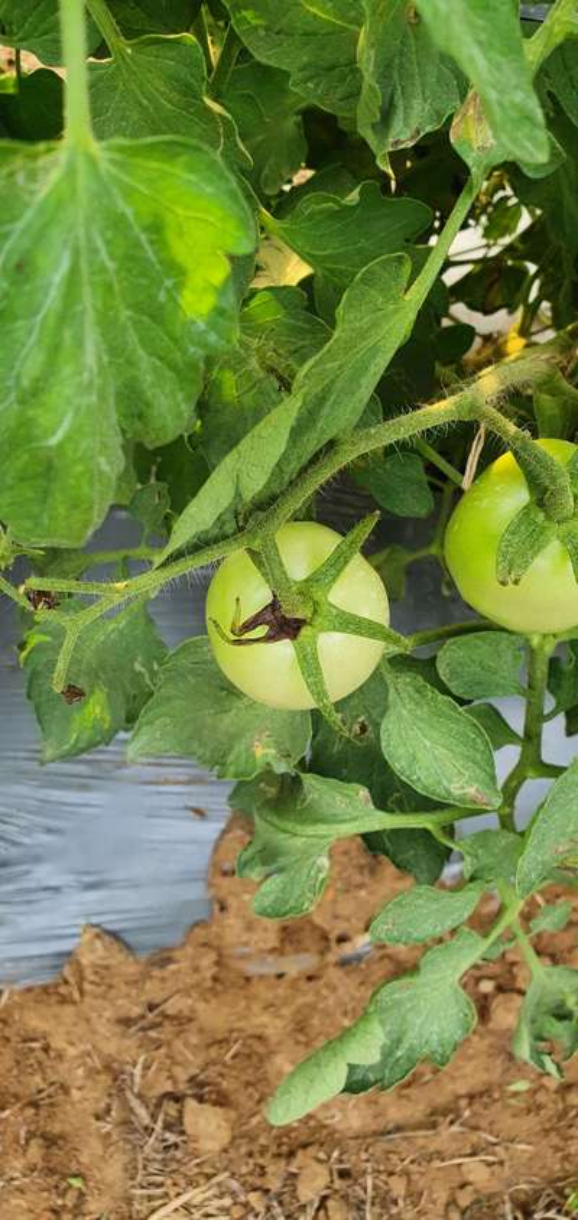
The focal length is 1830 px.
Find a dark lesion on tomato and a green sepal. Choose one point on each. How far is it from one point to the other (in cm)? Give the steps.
Dark lesion on tomato: pixel (263, 620), depth ≈ 57.2 cm
Green sepal: pixel (523, 543), depth ≈ 59.0 cm
Difference in the image plane ≈ 8.7 cm
Depth difference = 59.0 − 57.2 = 1.8 cm
Straight-line distance = √(difference in the image plane² + depth difference²) = √(8.7² + 1.8²) = 8.9 cm
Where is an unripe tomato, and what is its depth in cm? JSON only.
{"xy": [279, 656], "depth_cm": 59.9}
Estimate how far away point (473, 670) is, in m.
0.737
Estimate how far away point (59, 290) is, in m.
0.468
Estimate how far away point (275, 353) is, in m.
0.617
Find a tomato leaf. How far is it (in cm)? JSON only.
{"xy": [311, 402], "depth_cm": 55.8}
